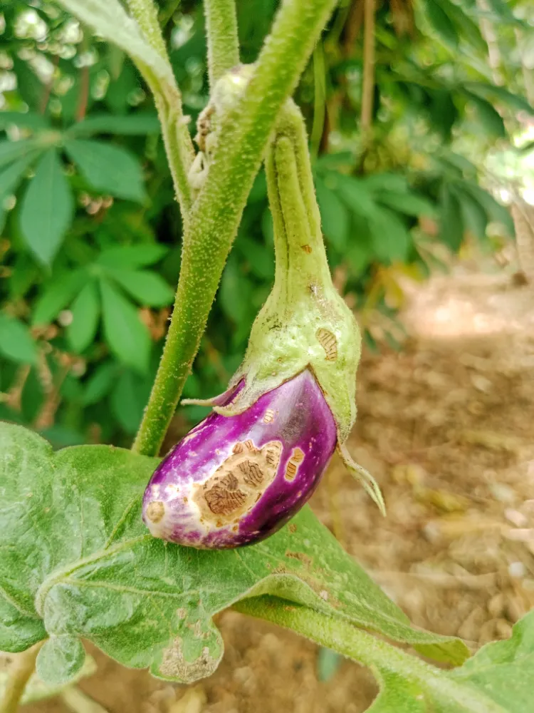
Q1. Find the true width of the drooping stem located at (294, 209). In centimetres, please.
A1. 1.5 cm

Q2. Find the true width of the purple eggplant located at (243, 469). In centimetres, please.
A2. 4.2 cm

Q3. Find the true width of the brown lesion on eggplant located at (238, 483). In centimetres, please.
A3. 1.6 cm

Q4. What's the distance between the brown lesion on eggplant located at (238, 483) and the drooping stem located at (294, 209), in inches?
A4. 3.5 in

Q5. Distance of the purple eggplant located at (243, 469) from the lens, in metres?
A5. 0.295 m

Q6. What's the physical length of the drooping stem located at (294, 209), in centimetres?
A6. 6.3 cm

